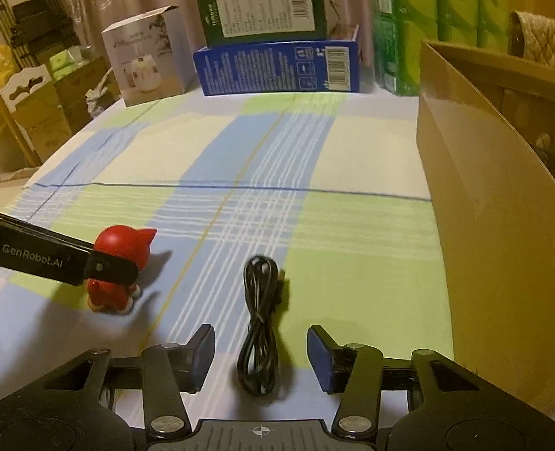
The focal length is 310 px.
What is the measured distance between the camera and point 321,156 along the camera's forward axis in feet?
1.137

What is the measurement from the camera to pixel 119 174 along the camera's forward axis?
1.250 ft

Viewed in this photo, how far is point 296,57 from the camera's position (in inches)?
18.23

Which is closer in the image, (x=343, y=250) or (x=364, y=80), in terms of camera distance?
(x=343, y=250)

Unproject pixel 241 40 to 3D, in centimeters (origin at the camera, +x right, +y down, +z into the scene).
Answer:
(-5.4, -30.7, 46.3)

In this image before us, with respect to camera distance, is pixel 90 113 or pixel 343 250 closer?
pixel 343 250

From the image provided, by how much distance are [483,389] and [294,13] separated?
0.508 meters

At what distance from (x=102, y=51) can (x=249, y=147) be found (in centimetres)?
172.9

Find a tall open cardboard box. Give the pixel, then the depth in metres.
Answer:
(497, 225), 0.121 metres

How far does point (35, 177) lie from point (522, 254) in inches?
24.55

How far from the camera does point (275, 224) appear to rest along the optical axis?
27.4 centimetres

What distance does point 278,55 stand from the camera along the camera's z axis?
46.7 cm

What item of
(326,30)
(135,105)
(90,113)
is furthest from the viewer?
(90,113)

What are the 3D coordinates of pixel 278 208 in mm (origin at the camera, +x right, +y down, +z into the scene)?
(1, -15, 289)

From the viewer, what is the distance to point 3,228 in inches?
4.27

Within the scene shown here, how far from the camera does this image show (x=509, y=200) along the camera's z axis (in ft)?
0.351

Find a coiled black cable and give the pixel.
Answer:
(261, 322)

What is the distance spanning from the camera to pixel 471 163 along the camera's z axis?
15.6 cm

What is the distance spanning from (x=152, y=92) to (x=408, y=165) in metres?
0.504
